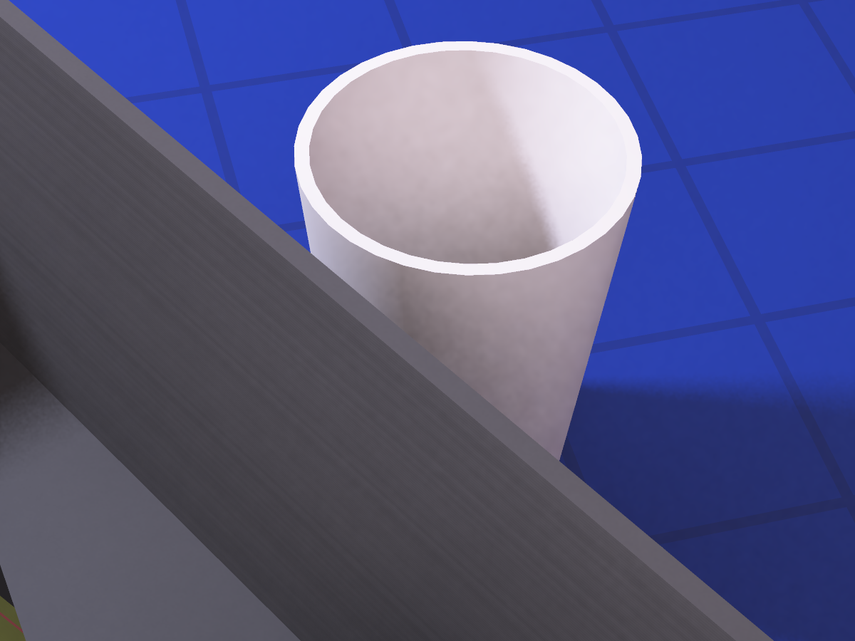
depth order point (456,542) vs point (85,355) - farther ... point (85,355)
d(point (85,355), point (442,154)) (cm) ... 9
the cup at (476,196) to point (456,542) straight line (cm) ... 12
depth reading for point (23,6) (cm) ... 58
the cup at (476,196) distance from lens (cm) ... 45
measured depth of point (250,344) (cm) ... 38
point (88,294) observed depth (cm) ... 43
